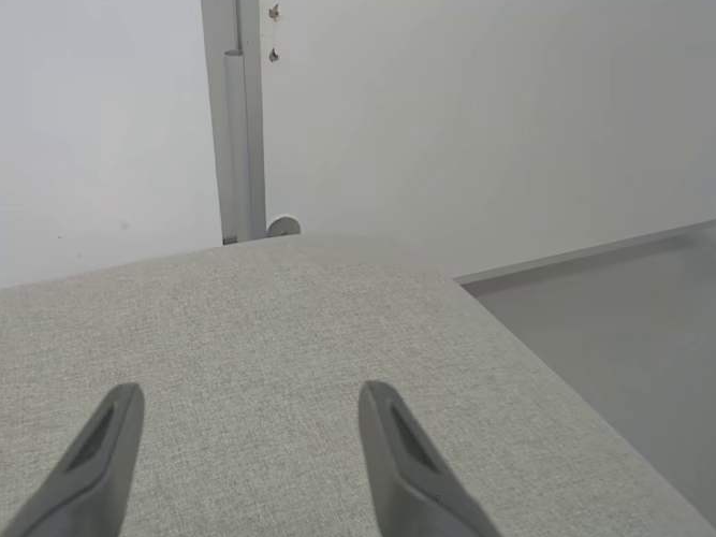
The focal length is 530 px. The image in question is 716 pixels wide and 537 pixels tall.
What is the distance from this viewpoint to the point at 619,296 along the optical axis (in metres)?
0.950

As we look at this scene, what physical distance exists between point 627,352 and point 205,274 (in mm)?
698

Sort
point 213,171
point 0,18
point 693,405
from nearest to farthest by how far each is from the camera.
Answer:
point 0,18, point 213,171, point 693,405

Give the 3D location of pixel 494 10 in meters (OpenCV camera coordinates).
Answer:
(0.144, -0.281, 0.640)

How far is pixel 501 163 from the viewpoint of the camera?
2.491 feet

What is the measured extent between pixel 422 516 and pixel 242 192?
1.742ft

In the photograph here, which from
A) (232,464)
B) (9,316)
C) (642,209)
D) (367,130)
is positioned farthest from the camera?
(642,209)

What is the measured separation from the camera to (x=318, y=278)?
1.197 feet

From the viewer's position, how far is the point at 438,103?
0.663m

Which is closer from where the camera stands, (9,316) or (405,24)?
(9,316)

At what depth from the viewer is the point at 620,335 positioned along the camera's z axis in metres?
0.872

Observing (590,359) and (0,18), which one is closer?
(0,18)

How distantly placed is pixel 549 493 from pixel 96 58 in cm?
43.2

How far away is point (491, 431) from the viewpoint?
269 mm

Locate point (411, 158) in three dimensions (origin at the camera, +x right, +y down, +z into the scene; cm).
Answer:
(6.1, -13.2, 68.4)

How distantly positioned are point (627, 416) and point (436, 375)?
0.554 m

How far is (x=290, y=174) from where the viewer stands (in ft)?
1.999

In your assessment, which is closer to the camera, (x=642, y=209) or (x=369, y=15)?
(x=369, y=15)

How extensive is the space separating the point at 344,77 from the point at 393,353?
0.378 m

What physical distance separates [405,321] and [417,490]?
256 millimetres

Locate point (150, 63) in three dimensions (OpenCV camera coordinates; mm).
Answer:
(-174, -175, 434)

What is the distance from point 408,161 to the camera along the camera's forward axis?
0.682 m

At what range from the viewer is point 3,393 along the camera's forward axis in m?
0.238
